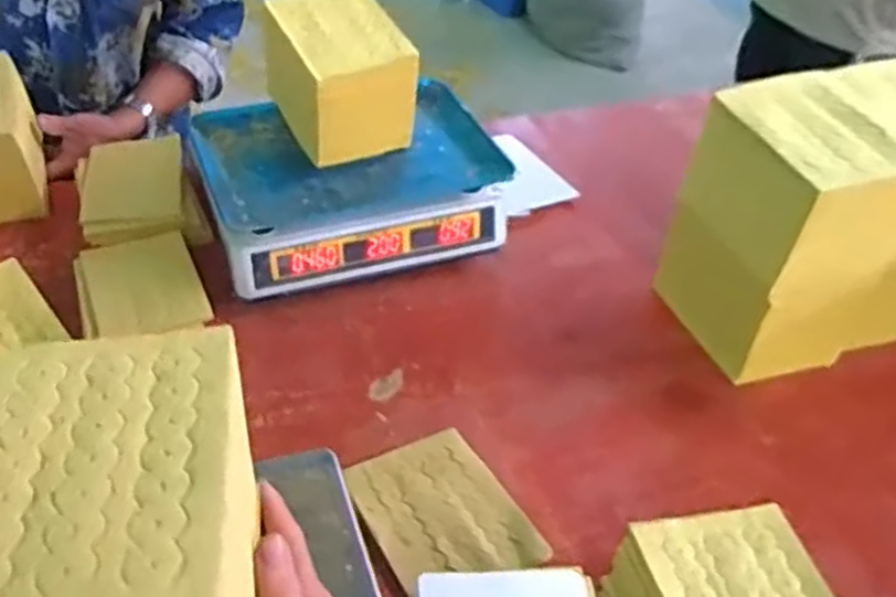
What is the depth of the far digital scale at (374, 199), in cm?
93.4
